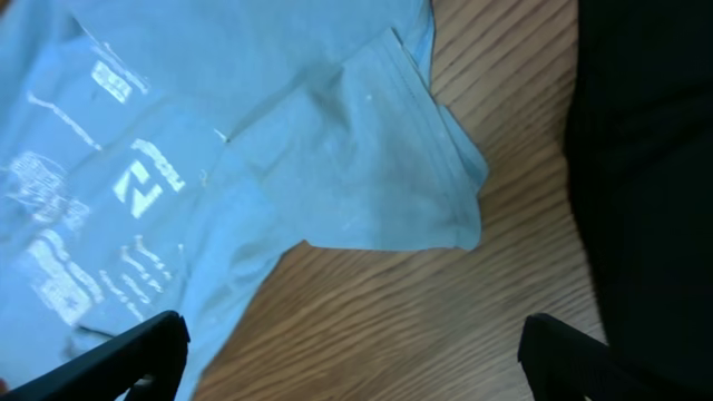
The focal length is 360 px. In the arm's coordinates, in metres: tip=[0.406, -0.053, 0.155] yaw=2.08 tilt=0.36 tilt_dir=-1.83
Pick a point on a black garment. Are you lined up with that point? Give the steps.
Black garment: pixel (640, 124)
Spot straight below the gripper: (416, 208)
Gap right in the image ≈ 0.123 m
Gap up in the image ≈ 0.058 m
Image right, in the arm's axes = (cos(yaw), sin(yaw)) = (cos(2.08), sin(2.08)) = (-0.487, 0.873)
Image up, in the arm's axes = (-sin(yaw), cos(yaw)) = (-0.873, -0.487)
Move = gap right × image right + gap up × image up = 0.123 × (-0.487, 0.873) + 0.058 × (-0.873, -0.487) = (-0.111, 0.079) m
Goal = tip + move = (0.406, -0.053) + (-0.111, 0.079) = (0.295, 0.026) m
Length of the move = √((-0.111)² + 0.079²) = 0.136 m
Lined up (within 0.02 m)? 0.136 ≥ 0.02, so no
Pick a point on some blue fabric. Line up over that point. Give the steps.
Blue fabric: pixel (226, 129)
Spot straight below the gripper: (416, 208)
Gap right in the image ≈ -0.148 m
Gap up in the image ≈ 0.054 m
Image right, in the arm's axes = (cos(yaw), sin(yaw)) = (cos(2.08), sin(2.08)) = (-0.487, 0.873)
Image up, in the arm's axes = (-sin(yaw), cos(yaw)) = (-0.873, -0.487)
Move = gap right × image right + gap up × image up = -0.148 × (-0.487, 0.873) + 0.054 × (-0.873, -0.487) = (0.025, -0.156) m
Goal = tip + move = (0.406, -0.053) + (0.025, -0.156) = (0.431, -0.209) m
Length of the move = √(0.025² + (-0.156)²) = 0.158 m
Lined up before moving (within 0.02 m)? 0.158 ≥ 0.02, so no
